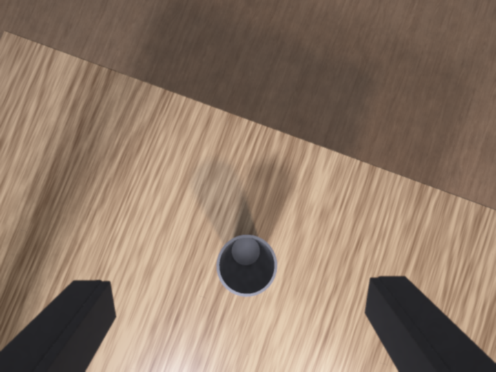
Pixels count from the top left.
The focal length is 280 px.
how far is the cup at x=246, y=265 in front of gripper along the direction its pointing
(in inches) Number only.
11.5
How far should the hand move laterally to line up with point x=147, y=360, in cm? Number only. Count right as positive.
-13.3
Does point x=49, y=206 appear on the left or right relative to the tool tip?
left
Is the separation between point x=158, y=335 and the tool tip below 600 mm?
Yes.
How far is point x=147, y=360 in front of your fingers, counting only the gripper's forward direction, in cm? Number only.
25.2
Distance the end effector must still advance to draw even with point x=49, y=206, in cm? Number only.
33.1
